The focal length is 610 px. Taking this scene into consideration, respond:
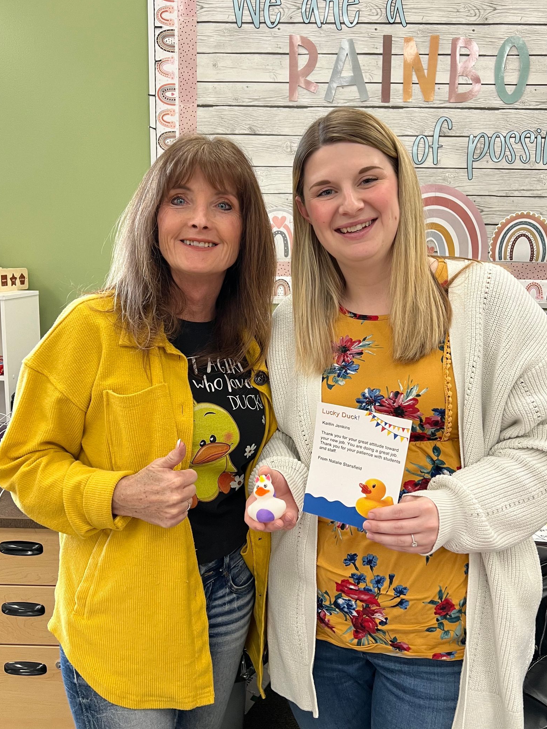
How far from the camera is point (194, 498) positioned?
115 centimetres

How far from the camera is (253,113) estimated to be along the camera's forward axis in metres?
2.12

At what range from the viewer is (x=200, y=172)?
116 cm

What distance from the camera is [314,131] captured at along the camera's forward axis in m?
1.15

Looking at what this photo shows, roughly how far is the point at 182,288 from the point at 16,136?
1.39 metres

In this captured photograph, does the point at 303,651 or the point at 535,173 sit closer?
the point at 303,651

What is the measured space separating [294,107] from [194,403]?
1372 mm

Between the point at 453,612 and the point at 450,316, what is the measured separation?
53 cm

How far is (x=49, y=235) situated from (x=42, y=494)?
1.46 metres

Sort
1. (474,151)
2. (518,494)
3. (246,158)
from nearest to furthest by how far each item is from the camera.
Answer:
(518,494) < (246,158) < (474,151)

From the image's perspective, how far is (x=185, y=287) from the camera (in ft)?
4.08

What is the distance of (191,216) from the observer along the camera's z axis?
116 centimetres

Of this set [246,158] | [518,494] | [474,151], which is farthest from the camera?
[474,151]

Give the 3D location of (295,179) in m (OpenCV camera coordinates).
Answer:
(0.04, -0.37, 1.21)

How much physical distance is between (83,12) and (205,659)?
2.10m

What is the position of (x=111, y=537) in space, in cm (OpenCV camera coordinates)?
(-29, 31, 110)

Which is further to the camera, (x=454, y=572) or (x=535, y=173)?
(x=535, y=173)

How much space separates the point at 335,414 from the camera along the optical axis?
1079 mm

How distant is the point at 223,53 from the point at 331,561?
175 centimetres

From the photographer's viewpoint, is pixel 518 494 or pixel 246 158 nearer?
pixel 518 494

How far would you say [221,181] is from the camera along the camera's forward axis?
46.2 inches

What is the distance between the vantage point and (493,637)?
41.3 inches

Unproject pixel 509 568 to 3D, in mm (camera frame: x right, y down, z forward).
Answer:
(410, 356, 1055)
